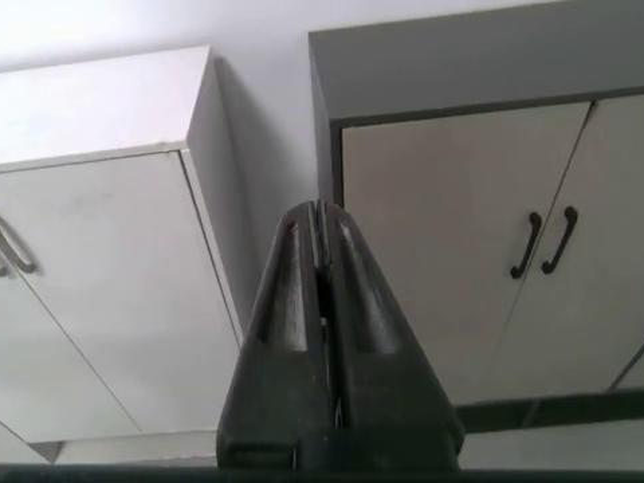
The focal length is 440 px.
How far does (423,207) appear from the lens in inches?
24.21

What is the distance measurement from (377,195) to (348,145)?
94 mm

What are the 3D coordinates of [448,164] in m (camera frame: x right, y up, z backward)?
(0.158, 0.098, -0.567)

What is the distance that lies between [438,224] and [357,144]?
0.655 ft

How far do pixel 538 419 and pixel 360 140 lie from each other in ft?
3.293

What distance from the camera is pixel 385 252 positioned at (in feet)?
2.196

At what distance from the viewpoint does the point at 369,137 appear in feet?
1.687

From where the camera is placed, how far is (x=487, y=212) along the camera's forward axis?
2.115ft

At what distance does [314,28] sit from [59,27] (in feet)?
1.248

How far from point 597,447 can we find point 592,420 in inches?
3.38

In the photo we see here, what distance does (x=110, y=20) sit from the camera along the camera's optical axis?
2.003 feet

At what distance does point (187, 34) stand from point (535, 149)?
0.520 meters

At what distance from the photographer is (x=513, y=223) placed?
0.671 metres

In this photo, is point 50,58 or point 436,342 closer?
point 50,58

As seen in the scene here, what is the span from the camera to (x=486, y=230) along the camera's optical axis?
2.207ft

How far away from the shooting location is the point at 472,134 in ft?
1.775

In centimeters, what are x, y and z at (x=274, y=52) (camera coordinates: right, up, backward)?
(-7.8, 30.3, -69.2)

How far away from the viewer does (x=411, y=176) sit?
1.871 feet

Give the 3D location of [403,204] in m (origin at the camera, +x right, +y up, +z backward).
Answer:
(0.107, 0.051, -0.604)
